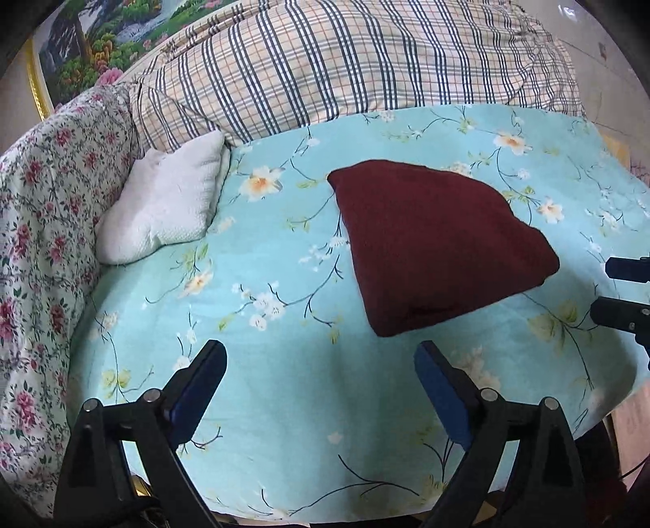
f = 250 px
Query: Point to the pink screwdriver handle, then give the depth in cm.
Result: I can't find the pink screwdriver handle in this picture.
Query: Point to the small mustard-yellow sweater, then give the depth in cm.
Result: I can't spot any small mustard-yellow sweater.
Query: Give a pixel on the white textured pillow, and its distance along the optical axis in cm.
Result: (163,203), 42.7 cm
